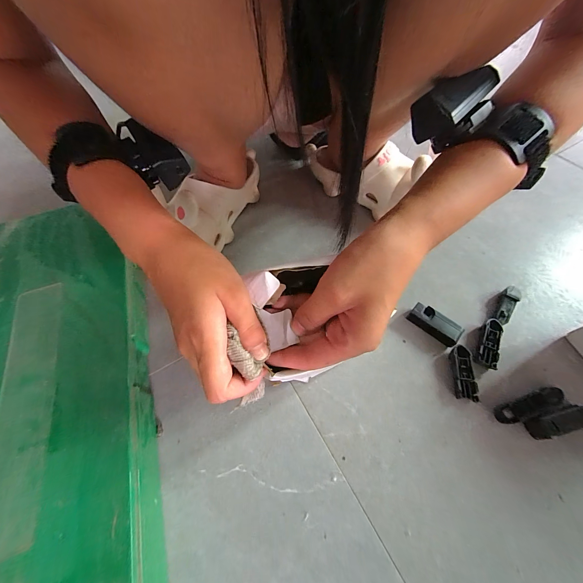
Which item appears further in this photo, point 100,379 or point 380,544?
point 100,379

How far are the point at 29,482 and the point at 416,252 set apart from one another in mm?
351

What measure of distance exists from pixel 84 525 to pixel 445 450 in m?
0.32

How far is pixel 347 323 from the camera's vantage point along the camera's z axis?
0.18 m

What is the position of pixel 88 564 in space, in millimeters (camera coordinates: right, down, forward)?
(-145, 195, 190)

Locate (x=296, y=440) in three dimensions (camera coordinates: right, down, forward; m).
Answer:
(0.005, 0.152, 0.272)

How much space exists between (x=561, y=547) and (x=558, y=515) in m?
0.02

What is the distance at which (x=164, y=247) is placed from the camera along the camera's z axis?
0.20m

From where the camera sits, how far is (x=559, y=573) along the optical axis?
21.7cm

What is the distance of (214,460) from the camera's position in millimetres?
267

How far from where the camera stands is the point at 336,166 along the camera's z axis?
0.43 metres

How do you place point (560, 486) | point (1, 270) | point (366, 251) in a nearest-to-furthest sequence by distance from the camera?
point (366, 251), point (560, 486), point (1, 270)

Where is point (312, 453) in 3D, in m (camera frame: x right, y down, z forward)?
(0.021, 0.161, 0.266)

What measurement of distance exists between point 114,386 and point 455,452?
339mm

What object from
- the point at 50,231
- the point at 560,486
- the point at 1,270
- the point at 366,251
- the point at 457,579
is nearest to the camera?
the point at 366,251

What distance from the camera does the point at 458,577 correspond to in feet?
0.72

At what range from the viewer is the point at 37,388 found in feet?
0.85

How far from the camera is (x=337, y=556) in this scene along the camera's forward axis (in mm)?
226

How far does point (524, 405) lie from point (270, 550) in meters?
0.28

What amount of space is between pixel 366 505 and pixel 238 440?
0.440 ft

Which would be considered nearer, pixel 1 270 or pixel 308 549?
pixel 308 549

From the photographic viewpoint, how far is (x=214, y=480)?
10.17 inches

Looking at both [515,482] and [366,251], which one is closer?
[366,251]
